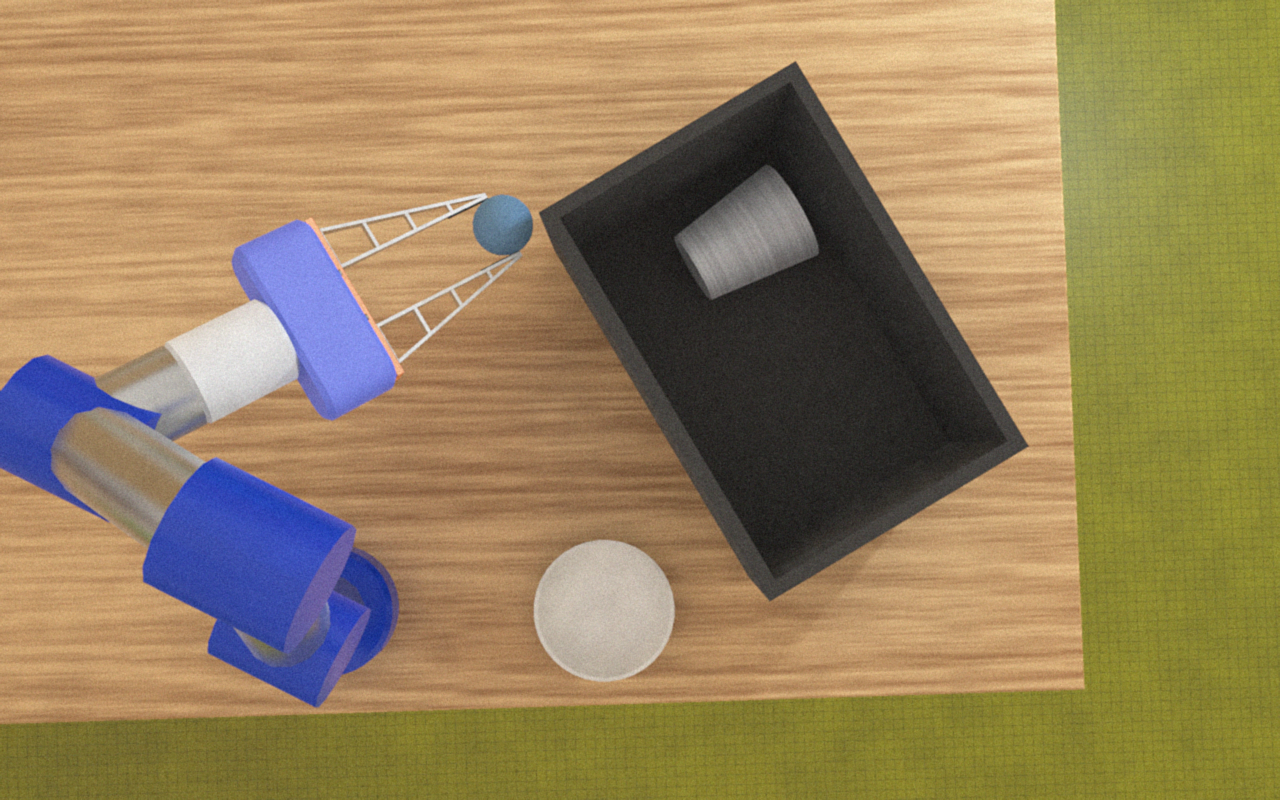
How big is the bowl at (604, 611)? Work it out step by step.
True size ≈ 10.7 cm
Edge pixels: (604, 540), (604, 680)
Apparent size = 680 − 540 = 140 px
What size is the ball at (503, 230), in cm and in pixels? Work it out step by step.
True size ≈ 4.2 cm
Edge pixels: (503, 195), (503, 255)
Apparent size = 255 − 195 = 60 px
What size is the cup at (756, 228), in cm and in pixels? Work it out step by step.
True size ≈ 9.4 cm
Edge pixels: (688, 267), (799, 205)
Apparent size = √((799 − 688)² + (267 − 205)²) = 127 px
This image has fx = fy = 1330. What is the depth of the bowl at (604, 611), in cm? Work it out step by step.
Distance = focal length × true size ÷ apparent size = 1330 × 10.7 ÷ 140 = 101.6 cm
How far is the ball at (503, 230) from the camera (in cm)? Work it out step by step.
Distance = focal length × true size ÷ apparent size = 1330 × 4.2 ÷ 60 = 93.1 cm
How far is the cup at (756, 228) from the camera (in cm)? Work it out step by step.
Distance = focal length × true size ÷ apparent size = 1330 × 9.4 ÷ 127 = 98.4 cm
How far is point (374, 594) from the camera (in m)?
1.012
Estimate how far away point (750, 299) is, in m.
1.053
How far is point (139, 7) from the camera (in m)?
1.065
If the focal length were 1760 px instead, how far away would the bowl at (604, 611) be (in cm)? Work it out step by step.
Distance = focal length × true size ÷ apparent size = 1760 × 10.7 ÷ 140 = 134.5 cm
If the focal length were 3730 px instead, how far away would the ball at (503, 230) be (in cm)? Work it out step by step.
Distance = focal length × true size ÷ apparent size = 3730 × 4.2 ÷ 60 = 261.1 cm
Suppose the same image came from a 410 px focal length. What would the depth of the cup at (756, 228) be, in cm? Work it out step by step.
Distance = focal length × true size ÷ apparent size = 410 × 9.4 ÷ 127 = 30.3 cm
